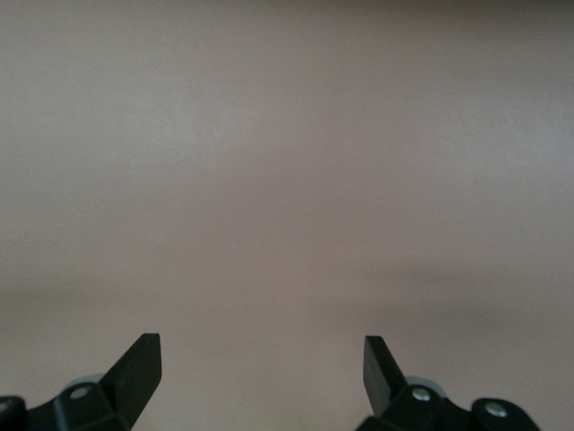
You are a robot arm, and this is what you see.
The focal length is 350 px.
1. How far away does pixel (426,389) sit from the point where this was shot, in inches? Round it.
4
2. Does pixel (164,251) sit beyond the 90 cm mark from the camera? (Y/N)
N
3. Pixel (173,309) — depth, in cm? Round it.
63
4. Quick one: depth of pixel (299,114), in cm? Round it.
58
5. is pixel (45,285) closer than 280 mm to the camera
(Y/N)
N
